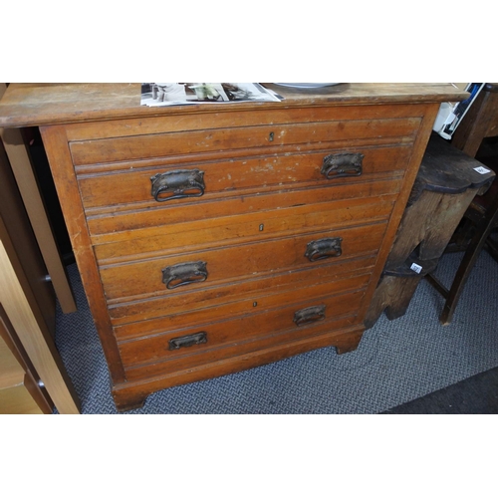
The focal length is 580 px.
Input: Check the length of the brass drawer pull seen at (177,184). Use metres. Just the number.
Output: 0.11
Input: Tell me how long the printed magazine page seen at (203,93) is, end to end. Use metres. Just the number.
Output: 0.30
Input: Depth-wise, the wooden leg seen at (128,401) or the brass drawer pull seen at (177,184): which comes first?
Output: brass drawer pull
